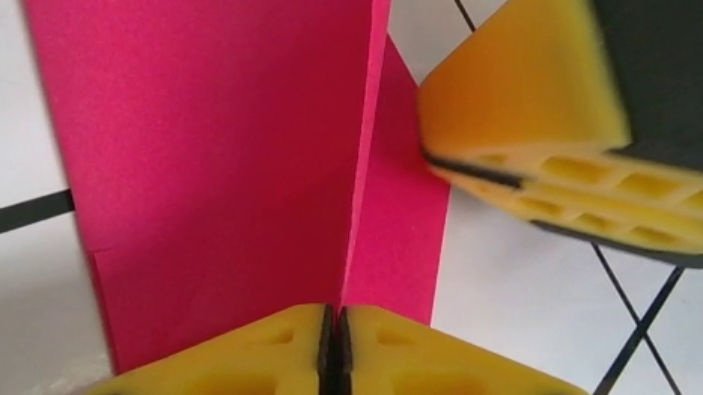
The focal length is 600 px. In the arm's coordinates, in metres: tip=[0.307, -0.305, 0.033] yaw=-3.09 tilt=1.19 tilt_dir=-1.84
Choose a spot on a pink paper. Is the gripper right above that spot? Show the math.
Pink paper: pixel (229, 88)
Going straight down, the gripper lands at: (252, 362)
Error right in the picture ≈ -0.014 m
Error up in the picture ≈ 0.055 m
Picture right, in the arm's axes = (cos(yaw), sin(yaw)) = (cos(-3.09), sin(-3.09)) = (-0.999, -0.052)
Picture up, in the arm's axes = (-sin(yaw), cos(yaw)) = (0.052, -0.999)
Move = error right × picture right + error up × picture up = -0.014 × (-0.999, -0.052) + 0.055 × (0.052, -0.999) = (0.017, -0.054) m
Target = tip + move = (0.307, -0.305) + (0.017, -0.054) = (0.324, -0.359) m
Length of the move = √(0.017² + (-0.054)²) = 0.057 m
Lined up (within 0.02 m)? 0.057 ≥ 0.02, so no
